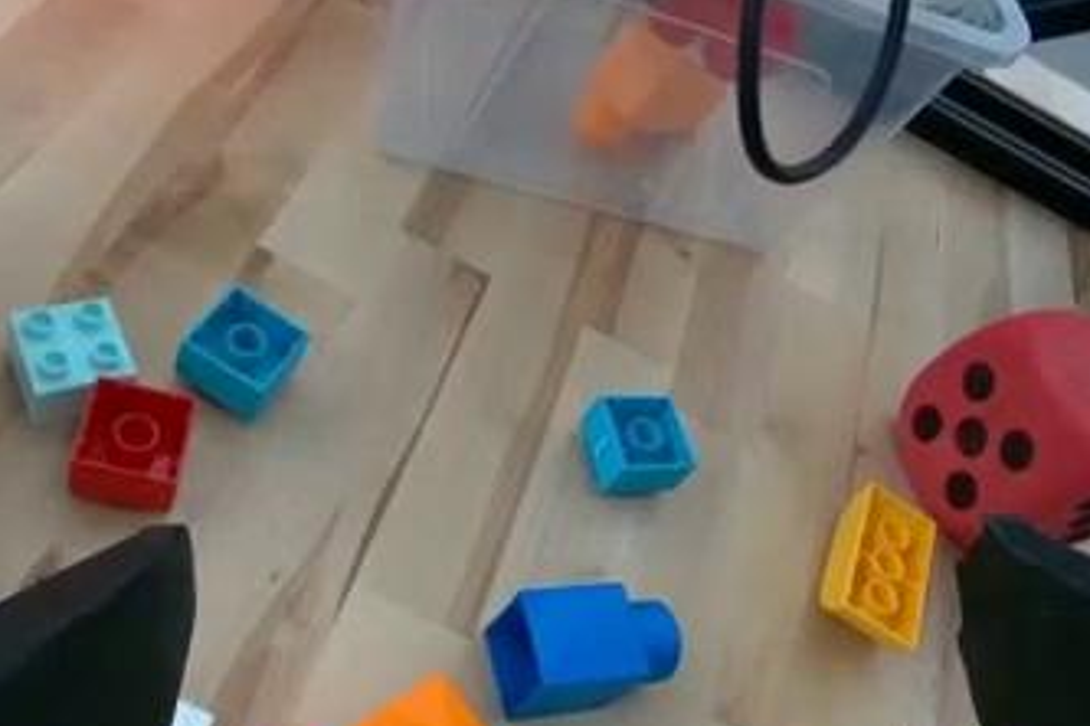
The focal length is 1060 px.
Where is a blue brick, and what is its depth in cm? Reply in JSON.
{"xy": [584, 642], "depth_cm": 32.6}
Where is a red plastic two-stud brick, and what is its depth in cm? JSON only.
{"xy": [126, 452], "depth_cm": 31.7}
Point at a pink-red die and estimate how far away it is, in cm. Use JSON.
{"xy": [1042, 430], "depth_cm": 40.8}
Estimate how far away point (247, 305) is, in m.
0.364
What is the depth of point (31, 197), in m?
0.383
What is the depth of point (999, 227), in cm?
61.9
